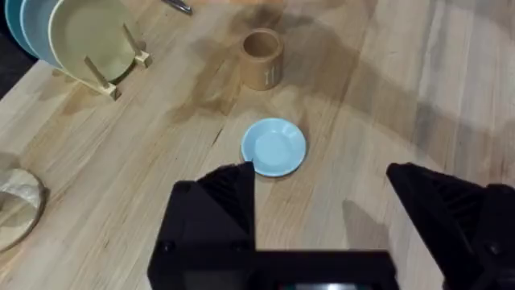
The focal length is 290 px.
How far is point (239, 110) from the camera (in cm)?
39.4
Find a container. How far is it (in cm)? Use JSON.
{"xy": [263, 59], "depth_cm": 35.9}
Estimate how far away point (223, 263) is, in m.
0.119
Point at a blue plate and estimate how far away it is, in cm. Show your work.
Location: (273, 147)
Opposite edges: (241, 147), (306, 147)
Span in the image = 306 - 241 = 65 px
Real span: about 7.9 cm
Distance from the camera = focal length * real span / span in the image = 290 * 7.9 / 65 = 35.2 cm
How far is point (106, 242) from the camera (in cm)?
32.3
